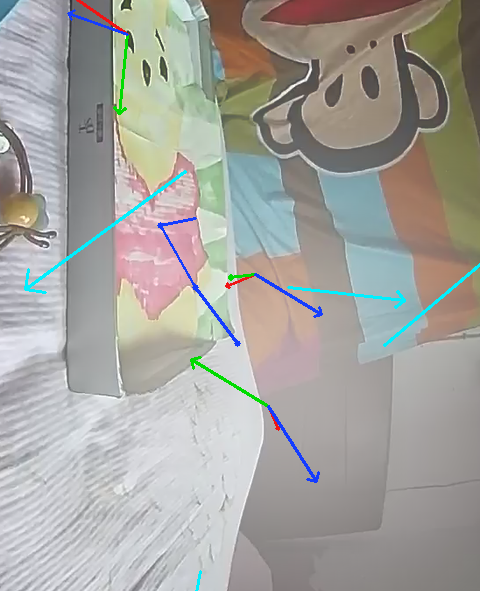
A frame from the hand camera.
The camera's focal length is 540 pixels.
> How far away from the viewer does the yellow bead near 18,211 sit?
Roughly 0.23 metres.
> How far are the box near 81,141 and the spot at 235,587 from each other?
Roughly 1.06 metres.
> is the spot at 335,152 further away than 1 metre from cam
Yep.
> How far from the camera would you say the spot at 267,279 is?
Roughly 1.42 metres.
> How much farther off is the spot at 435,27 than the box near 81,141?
Roughly 1.22 metres.
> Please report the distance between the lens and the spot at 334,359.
Roughly 1.66 metres.
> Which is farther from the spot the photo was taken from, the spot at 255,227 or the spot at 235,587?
The spot at 255,227.
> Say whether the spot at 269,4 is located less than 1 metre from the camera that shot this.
Nope.
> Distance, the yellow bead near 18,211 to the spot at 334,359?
Roughly 1.50 metres.
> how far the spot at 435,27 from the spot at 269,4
Roughly 0.60 metres.
